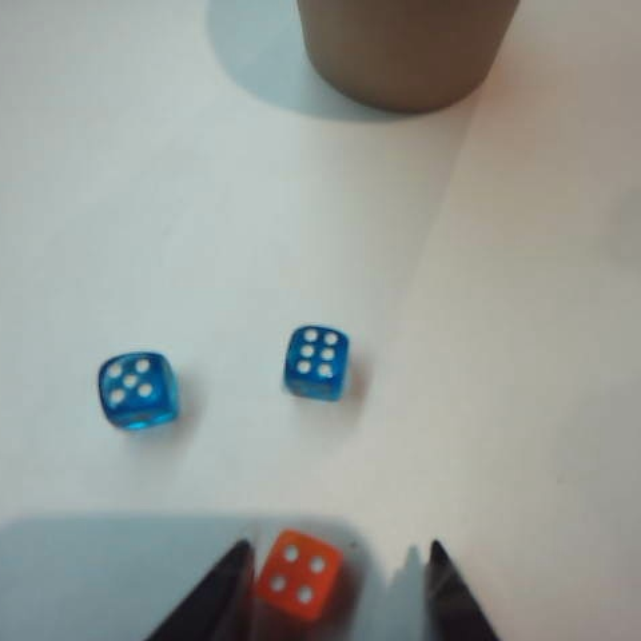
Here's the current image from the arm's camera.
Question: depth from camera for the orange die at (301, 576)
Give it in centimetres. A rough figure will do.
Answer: 10

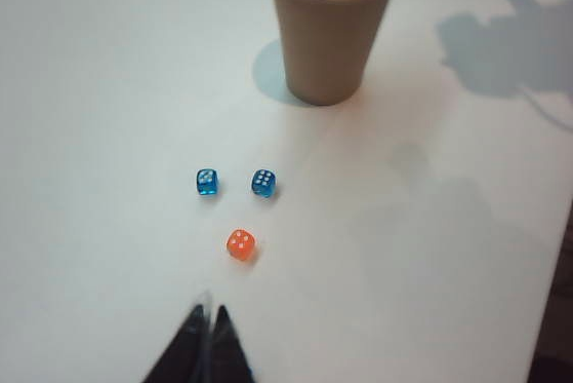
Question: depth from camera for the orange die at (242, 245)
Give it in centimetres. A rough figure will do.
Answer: 25

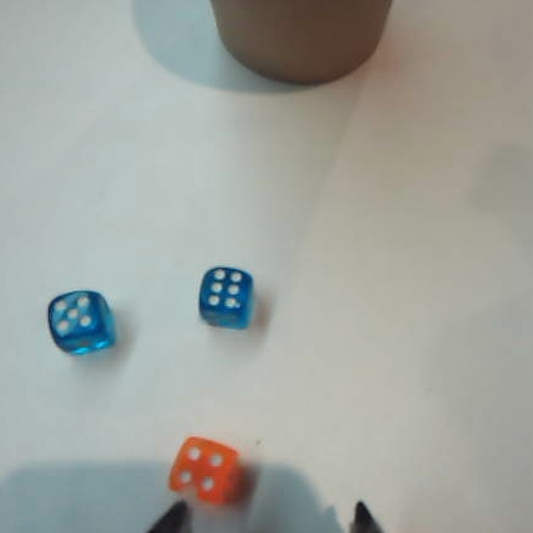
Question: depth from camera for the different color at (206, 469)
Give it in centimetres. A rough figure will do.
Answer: 12

